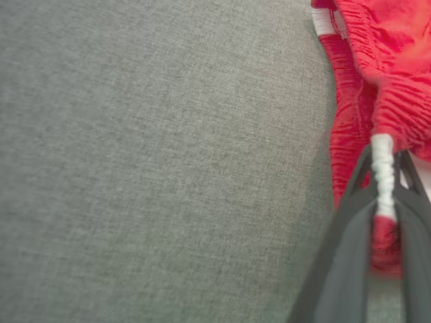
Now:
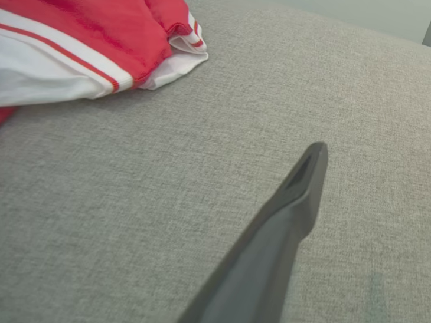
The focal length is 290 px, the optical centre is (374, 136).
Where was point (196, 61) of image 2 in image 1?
out of view
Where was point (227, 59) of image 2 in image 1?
out of view
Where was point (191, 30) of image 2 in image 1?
out of view
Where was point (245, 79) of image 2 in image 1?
out of view
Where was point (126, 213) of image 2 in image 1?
out of view
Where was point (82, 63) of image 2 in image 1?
out of view
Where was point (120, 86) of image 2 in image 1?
out of view
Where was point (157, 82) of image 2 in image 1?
out of view
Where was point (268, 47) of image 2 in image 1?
out of view
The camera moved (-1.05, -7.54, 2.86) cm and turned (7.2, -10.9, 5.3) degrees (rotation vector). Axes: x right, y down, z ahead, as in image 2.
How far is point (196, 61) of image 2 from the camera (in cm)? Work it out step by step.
Same point in image 1: out of view, so can't triangulate
Depth ~ 22.2 cm
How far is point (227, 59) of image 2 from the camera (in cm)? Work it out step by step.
Same point in image 1: out of view, so can't triangulate
Depth ~ 24.0 cm
